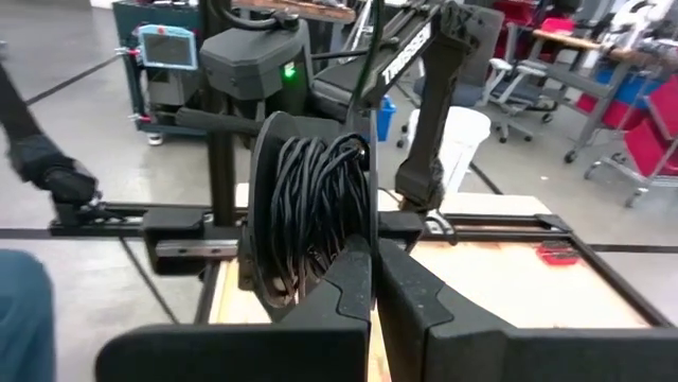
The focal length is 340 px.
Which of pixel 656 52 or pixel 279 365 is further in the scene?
pixel 656 52

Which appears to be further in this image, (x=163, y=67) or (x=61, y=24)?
(x=61, y=24)

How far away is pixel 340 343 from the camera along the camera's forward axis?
3.5 centimetres

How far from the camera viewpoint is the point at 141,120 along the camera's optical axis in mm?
2292

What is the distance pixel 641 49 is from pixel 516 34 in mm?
1011

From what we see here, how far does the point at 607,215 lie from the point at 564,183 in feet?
1.507

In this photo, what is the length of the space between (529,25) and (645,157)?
1.978 meters

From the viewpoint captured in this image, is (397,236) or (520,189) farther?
(520,189)

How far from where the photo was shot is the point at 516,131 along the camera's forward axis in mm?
3762

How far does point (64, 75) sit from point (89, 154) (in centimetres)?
161.8

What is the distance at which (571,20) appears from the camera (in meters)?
3.629

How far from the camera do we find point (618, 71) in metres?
2.856

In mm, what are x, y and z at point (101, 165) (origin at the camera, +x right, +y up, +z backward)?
(-1503, 174, -2131)

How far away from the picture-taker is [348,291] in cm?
6.9

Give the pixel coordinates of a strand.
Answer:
[376,25]

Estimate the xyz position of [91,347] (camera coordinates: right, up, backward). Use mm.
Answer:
(-862, -535, -1173)

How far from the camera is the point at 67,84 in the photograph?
3099mm

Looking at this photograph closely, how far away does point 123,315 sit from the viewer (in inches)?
50.79
